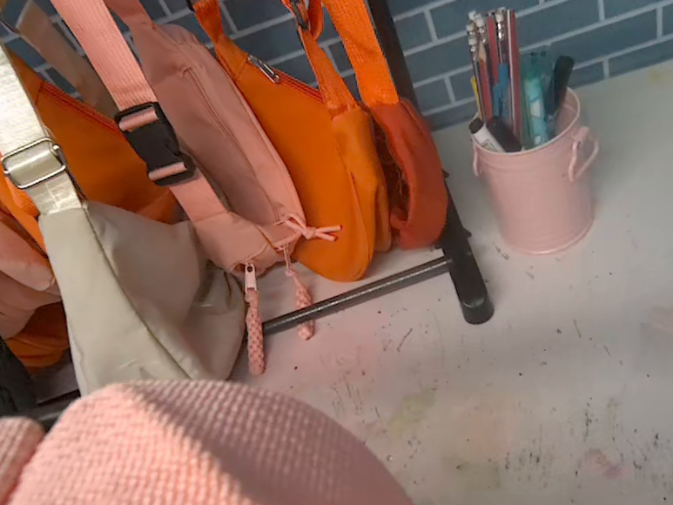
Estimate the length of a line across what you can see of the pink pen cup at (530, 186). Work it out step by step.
Actual size: about 9.8 cm
Endpoints: (491, 204), (596, 157)
Apparent size = sqrt((596 - 491)^2 + (204 - 157)^2) = 115 px
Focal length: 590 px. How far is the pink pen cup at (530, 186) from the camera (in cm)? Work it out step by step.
Distance from the camera = focal length * actual size / apparent size = 590 * 9.8 / 115 = 50.3 cm
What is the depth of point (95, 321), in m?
0.44
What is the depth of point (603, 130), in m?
0.63
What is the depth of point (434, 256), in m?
0.60
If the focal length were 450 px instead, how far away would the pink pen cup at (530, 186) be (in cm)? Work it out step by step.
Distance from the camera = focal length * actual size / apparent size = 450 * 9.8 / 115 = 38.3 cm
